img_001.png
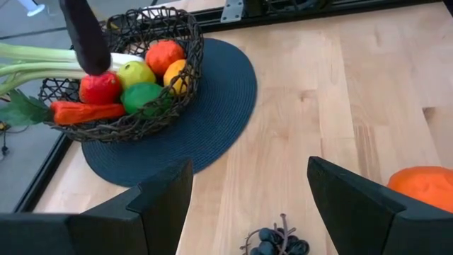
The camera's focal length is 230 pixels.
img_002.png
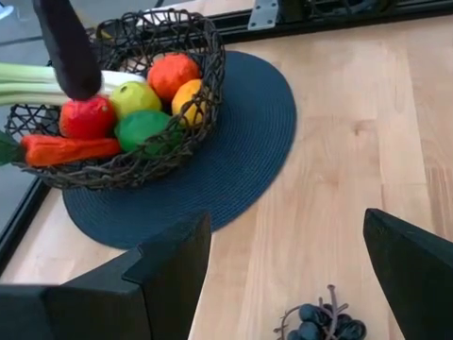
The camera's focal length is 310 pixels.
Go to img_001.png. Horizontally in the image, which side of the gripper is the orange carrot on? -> left
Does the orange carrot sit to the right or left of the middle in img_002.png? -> left
